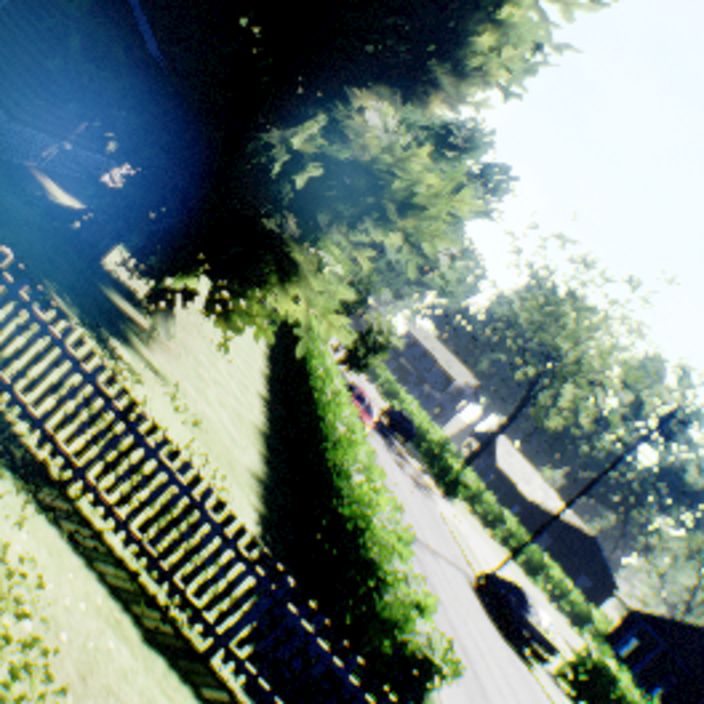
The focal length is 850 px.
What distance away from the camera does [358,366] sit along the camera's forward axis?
4562 centimetres

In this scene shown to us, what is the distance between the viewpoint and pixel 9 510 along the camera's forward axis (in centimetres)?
867

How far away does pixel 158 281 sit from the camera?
1602cm

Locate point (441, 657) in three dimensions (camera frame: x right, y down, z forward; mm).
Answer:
(1020, 3768, 12455)

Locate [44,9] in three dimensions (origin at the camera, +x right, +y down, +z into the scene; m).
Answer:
(-6.73, -7.44, 16.90)

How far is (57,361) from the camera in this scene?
394 inches

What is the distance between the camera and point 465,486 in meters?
65.4

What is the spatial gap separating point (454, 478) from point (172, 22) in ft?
168

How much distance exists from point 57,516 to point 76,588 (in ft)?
3.16

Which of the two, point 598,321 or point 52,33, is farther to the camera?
point 598,321

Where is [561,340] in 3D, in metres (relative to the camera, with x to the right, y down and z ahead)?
(17.93, -1.87, 80.59)

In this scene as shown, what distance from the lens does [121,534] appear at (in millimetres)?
10746

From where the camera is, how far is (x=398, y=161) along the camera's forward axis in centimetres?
1860

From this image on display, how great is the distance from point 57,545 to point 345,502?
8427 millimetres

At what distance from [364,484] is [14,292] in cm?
1014

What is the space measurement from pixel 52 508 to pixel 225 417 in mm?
11209

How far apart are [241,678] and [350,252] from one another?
11237 millimetres

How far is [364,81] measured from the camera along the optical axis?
17682 millimetres

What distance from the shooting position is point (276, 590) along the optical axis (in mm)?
10560
